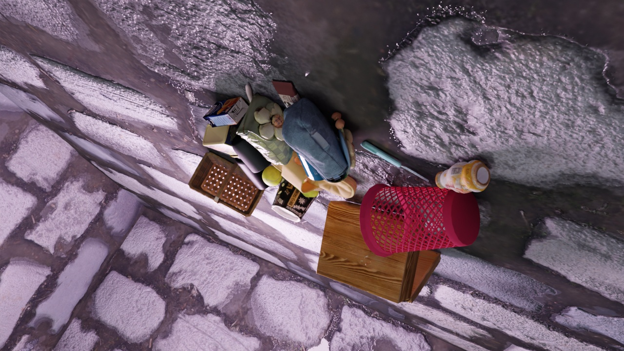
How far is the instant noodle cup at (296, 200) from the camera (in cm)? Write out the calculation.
Opposite edges: (278, 185), (311, 204)
True size ≈ 12.2 cm
Size in pixels = √((311 - 278)² + (204 - 185)²) = 38 px
Focal length ≈ 450 px
Depth = focal length · true size / size in pixels = 450 · 12.2 / 38 = 144.5 cm
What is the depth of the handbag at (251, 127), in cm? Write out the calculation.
Opposite edges: (245, 112), (293, 152)
True size ≈ 14.8 cm
Size in pixels = √((293 - 245)² + (152 - 112)²) = 62 px
Depth = focal length · true size / size in pixels = 450 · 14.8 / 62 = 107.4 cm
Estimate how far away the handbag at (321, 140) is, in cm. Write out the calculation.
Opposite edges: (283, 111), (347, 175)
True size ≈ 19.5 cm
Size in pixels = √((347 - 283)² + (175 - 111)²) = 91 px
Depth = focal length · true size / size in pixels = 450 · 19.5 / 91 = 96.4 cm
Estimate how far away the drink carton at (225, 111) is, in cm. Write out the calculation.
Opposite edges: (203, 117), (248, 106)
True size ≈ 11.9 cm
Size in pixels = √((248 - 203)² + (117 - 106)²) = 46 px
Depth = focal length · true size / size in pixels = 450 · 11.9 / 46 = 116.4 cm
